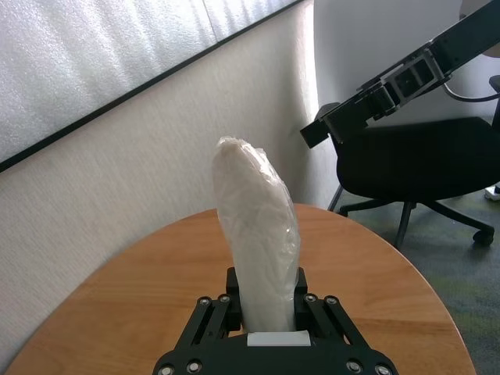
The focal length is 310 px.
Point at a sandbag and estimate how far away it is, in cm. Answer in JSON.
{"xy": [258, 235], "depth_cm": 15.0}
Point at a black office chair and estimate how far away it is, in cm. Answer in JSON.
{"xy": [422, 160], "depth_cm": 97.8}
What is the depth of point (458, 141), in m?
0.947
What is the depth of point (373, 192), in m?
1.092
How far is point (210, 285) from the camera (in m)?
0.459
